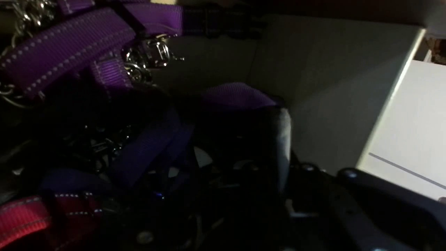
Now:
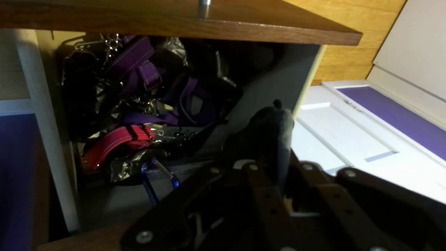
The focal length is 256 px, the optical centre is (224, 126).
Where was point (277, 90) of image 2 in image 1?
[326, 122]
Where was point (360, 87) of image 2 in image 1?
hidden
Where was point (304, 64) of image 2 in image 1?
[382, 71]
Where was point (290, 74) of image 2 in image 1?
[353, 91]
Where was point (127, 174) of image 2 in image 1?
out of view
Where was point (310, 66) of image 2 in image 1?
[396, 71]
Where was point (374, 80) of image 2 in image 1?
hidden
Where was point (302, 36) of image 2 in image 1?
out of view
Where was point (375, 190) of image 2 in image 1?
on the gripper
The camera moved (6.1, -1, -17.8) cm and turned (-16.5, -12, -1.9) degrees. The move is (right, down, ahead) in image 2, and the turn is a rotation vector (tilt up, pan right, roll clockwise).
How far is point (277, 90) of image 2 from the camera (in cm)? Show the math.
Same point in image 1: (326, 122)
Lens distortion: small
With the camera's turn undone = (326, 122) rotated by (16.5, 12, 1.9) degrees = (404, 45)
Shift in x = 404 − 277 = 127 px
Pixels from centre = 404 − 224 = 180 px
Depth = (focal length × move right − pixels from centre × move ahead) / shift = (256 × 6.1 − 180 × (-17.8)) / 127 = (1561.6 − (-3204)) / 127 = 4765.6 / 127 = 37.5 cm
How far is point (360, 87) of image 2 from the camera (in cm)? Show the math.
Same point in image 1: hidden, so can't triangulate
Estimated depth ≈ 208.6 cm
